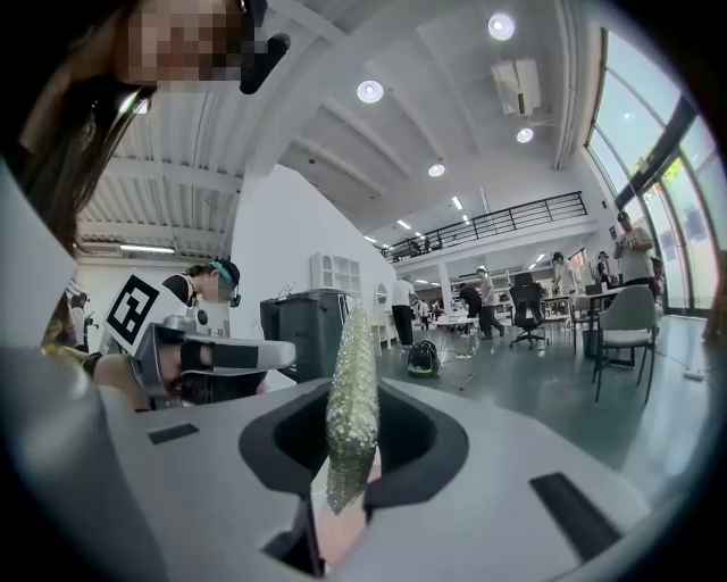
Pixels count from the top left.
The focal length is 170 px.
What's the camera's distance to the point at (364, 262)? approx. 3.75 m
So how far away from us is the point at (358, 199) in this picture? approx. 6.57 m
Give the depth of the point at (284, 265) relative to the camera. approx. 2.31 m
Depth-wise, which is further back, the point at (335, 254) or the point at (365, 189)? the point at (365, 189)
